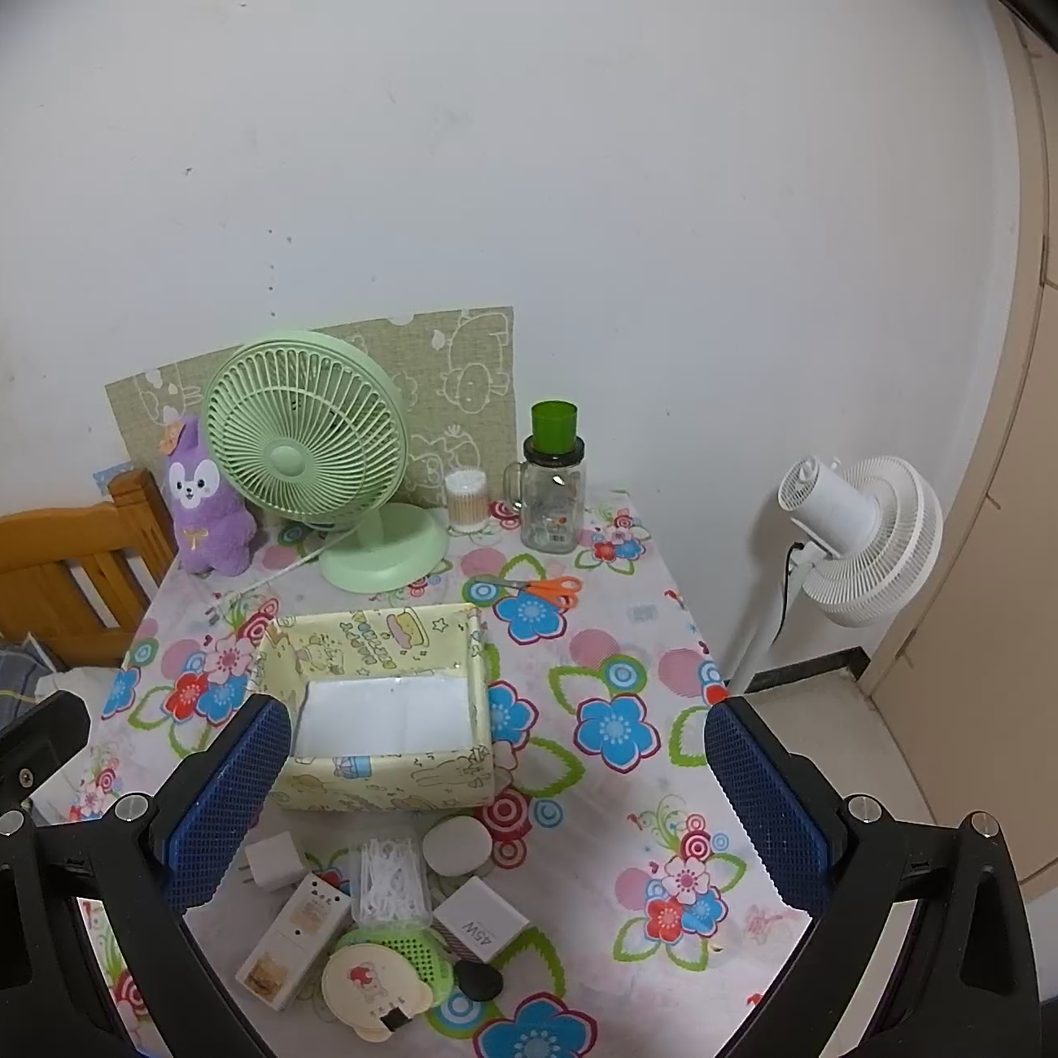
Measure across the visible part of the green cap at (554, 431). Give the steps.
Actual size ≈ 6.4 cm
Edges: (554, 400), (554, 455)
Size in the image = 455 − 400 = 55 px
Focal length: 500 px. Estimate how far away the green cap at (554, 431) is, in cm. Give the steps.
Distance from the camera = focal length × actual size / size in the image = 500 × 6.4 / 55 = 58.2 cm
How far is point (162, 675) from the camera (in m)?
0.510
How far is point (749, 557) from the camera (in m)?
0.910
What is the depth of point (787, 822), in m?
0.068
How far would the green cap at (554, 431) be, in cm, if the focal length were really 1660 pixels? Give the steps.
Distance from the camera = focal length × actual size / size in the image = 1660 × 6.4 / 55 = 193.2 cm
